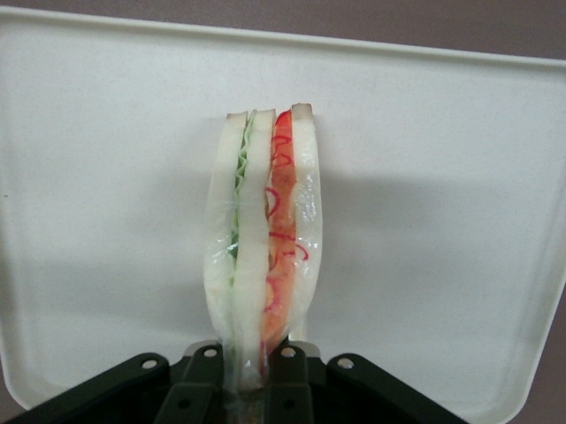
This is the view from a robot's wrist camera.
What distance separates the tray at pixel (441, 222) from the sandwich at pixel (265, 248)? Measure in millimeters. ~149 mm.
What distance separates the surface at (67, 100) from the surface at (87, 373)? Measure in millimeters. ~191 mm.
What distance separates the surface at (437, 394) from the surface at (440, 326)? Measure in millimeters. ~61 mm.
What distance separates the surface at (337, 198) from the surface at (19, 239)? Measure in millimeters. ~207 mm.
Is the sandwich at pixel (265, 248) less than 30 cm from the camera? Yes.
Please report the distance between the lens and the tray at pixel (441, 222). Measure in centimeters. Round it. ~23 cm.
